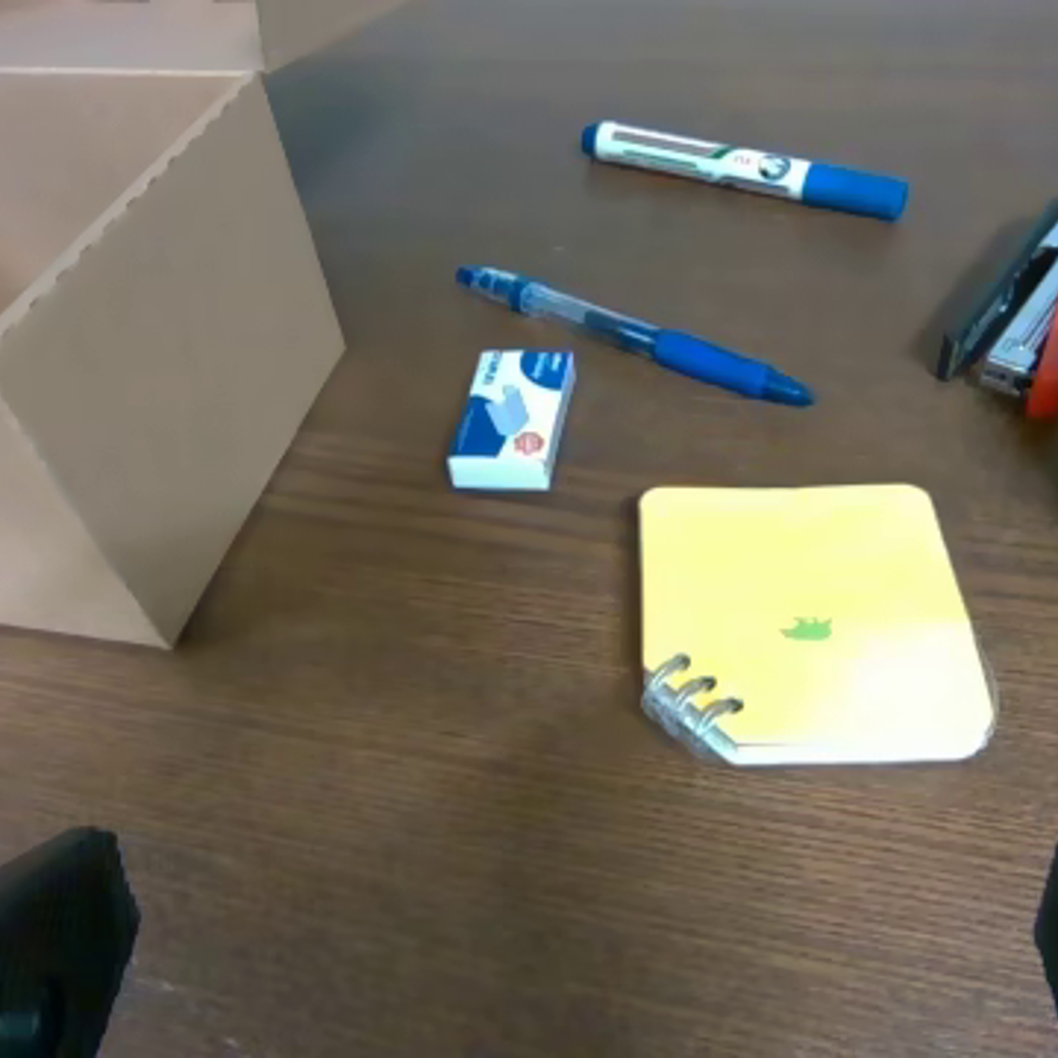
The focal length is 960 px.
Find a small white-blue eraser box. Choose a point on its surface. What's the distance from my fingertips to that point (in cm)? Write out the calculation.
Where the fingertips would meet: at (586, 876), depth ≈ 9.5 cm
Small white-blue eraser box: at (509, 436), depth ≈ 29.0 cm
Ahead = object depth - fingertip depth = 29.0 - 9.5 = 19.5 cm
Right of the fingertips ≈ -2.4 cm
Down from the fingertips ≈ -6.2 cm
Total distance = √(ahead² + right² + down²) = √(19.5² + (-2.4)² + (-6.2)²) = 20.6 cm
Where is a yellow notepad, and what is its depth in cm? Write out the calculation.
Position in the image: (803, 598)
Edge pixels: (646, 627), (969, 622)
Apparent size = √((969 - 646)² + (627 - 622)²) = 323 px
Physical size ≈ 8.0 cm
Distance = focal length × physical size / apparent size = 960 × 8.0 / 323 = 23.8 cm
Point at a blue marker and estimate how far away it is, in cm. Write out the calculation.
Position in the image: (821, 186)
Edge pixels: (583, 134), (905, 202)
Apparent size = √((905 - 583)² + (202 - 134)²) = 329 px
Physical size ≈ 14.1 cm
Distance = focal length × physical size / apparent size = 960 × 14.1 / 329 = 41.1 cm
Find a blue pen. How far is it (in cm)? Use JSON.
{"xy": [677, 351], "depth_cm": 31.8}
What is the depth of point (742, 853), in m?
0.22
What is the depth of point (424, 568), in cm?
27.8
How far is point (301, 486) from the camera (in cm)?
30.5
